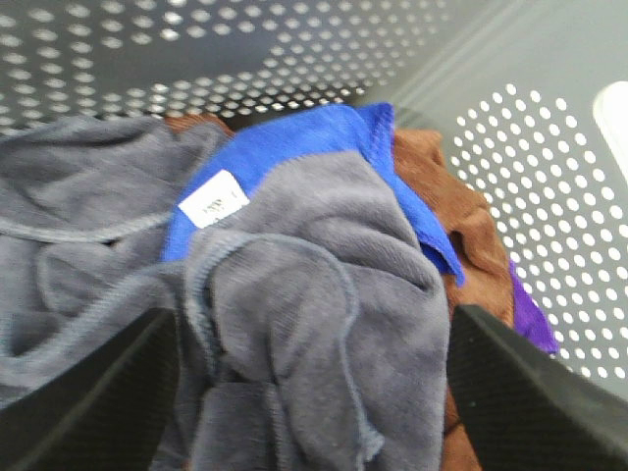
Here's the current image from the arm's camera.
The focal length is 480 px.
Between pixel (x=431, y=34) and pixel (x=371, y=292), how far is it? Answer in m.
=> 0.138 m.
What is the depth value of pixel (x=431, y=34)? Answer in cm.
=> 25.0 cm.
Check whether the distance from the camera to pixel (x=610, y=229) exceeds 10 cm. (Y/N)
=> Y.
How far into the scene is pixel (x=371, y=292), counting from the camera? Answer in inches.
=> 7.9 in.
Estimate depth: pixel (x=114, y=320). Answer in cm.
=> 15.8 cm.
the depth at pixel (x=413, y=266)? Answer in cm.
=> 20.1 cm.
